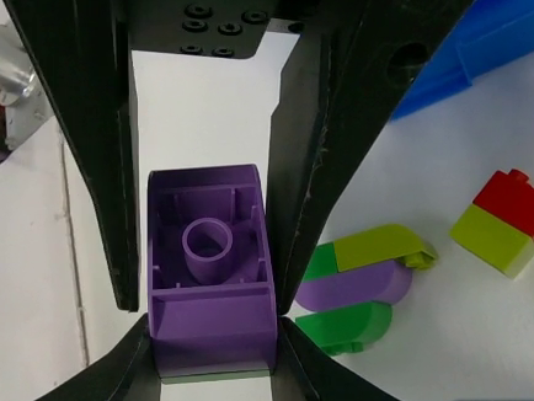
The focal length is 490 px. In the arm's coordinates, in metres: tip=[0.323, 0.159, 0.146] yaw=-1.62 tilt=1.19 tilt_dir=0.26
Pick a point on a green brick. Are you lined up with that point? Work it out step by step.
Green brick: pixel (343, 330)
Spot straight below the gripper: (389, 347)
Offset right in the image ≈ -0.015 m
Offset up in the image ≈ 0.009 m
Image right, in the arm's axes = (cos(yaw), sin(yaw)) = (cos(-1.62), sin(-1.62)) = (-0.049, -0.999)
Image up, in the arm's axes = (-sin(yaw), cos(yaw)) = (0.999, -0.049)
Move = offset right * image right + offset up * image up = -0.015 * (-0.049, -0.999) + 0.009 * (0.999, -0.049) = (0.010, 0.015) m
Target = tip + move = (0.323, 0.159) + (0.010, 0.015) = (0.333, 0.174) m
Distance to move = sqrt(0.010^2 + 0.015^2) = 0.018 m
Lined up (within 0.02 m)? 0.018 < 0.02, so yes
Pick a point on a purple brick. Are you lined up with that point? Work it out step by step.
Purple brick: pixel (212, 308)
Spot straight below the gripper: (389, 347)
Offset right in the image ≈ 0.015 m, ignoring height (the point only appears left of the landing spot because of the viewpoint)
Offset up in the image ≈ 0.004 m
Image right, in the arm's axes = (cos(yaw), sin(yaw)) = (cos(-1.62), sin(-1.62)) = (-0.049, -0.999)
Image up, in the arm's axes = (-sin(yaw), cos(yaw)) = (0.999, -0.049)
Move = offset right * image right + offset up * image up = 0.015 * (-0.049, -0.999) + 0.004 * (0.999, -0.049) = (0.003, -0.015) m
Target = tip + move = (0.323, 0.159) + (0.003, -0.015) = (0.326, 0.144) m
Distance to move = sqrt(0.003^2 + (-0.015)^2) = 0.015 m
Lined up (within 0.02 m)? 0.015 < 0.02, so yes
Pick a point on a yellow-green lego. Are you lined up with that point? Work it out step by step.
Yellow-green lego: pixel (502, 246)
Spot straight below the gripper: (389, 347)
Offset right in the image ≈ 0.067 m
Offset up in the image ≈ 0.043 m
Image right, in the arm's axes = (cos(yaw), sin(yaw)) = (cos(-1.62), sin(-1.62)) = (-0.049, -0.999)
Image up, in the arm's axes = (-sin(yaw), cos(yaw)) = (0.999, -0.049)
Move = offset right * image right + offset up * image up = 0.067 * (-0.049, -0.999) + 0.043 * (0.999, -0.049) = (0.040, -0.069) m
Target = tip + move = (0.323, 0.159) + (0.040, -0.069) = (0.363, 0.090) m
Distance to move = sqrt(0.040^2 + (-0.069)^2) = 0.080 m
Lined up (within 0.02 m)? 0.080 >= 0.02, so no
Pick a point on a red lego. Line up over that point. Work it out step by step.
Red lego: pixel (507, 197)
Spot straight below the gripper: (389, 347)
Offset right in the image ≈ 0.072 m
Offset up in the image ≈ 0.067 m
Image right, in the arm's axes = (cos(yaw), sin(yaw)) = (cos(-1.62), sin(-1.62)) = (-0.049, -0.999)
Image up, in the arm's axes = (-sin(yaw), cos(yaw)) = (0.999, -0.049)
Move = offset right * image right + offset up * image up = 0.072 * (-0.049, -0.999) + 0.067 * (0.999, -0.049) = (0.063, -0.075) m
Target = tip + move = (0.323, 0.159) + (0.063, -0.075) = (0.386, 0.084) m
Distance to move = sqrt(0.063^2 + (-0.075)^2) = 0.098 m
Lined up to begin with (within 0.02 m)? 0.098 >= 0.02, so no
